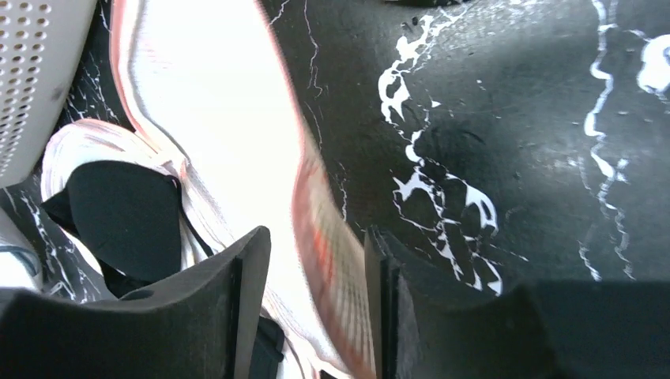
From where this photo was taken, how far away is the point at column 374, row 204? ~204 mm
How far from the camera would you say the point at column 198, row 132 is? ~242 mm
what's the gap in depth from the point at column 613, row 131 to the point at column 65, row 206 ~148 mm
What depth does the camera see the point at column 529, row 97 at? ~151 mm
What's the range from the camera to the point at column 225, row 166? ~243 mm
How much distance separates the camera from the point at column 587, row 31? ~135 mm
